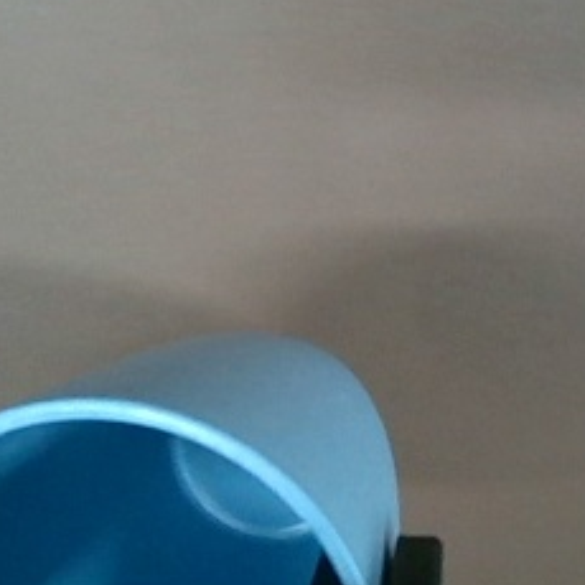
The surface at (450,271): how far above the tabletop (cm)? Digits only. 0.0
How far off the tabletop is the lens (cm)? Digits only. 25.9
